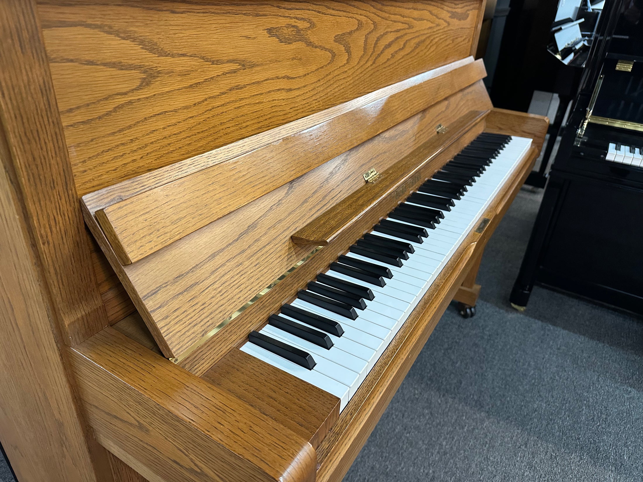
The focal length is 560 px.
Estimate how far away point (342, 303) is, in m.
1.277
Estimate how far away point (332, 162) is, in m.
1.442
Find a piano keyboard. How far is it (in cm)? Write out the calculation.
Pixel: (384, 274)
Edge pixels: (289, 372), (516, 138)
Size in the image = √((516 − 289)² + (372 − 138)²) = 326 px
Real size ≈ 79.0 cm
Depth = focal length × real size ÷ size in the image = 560 × 79.0 ÷ 326 = 135.7 cm
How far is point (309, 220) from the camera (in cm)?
132.4
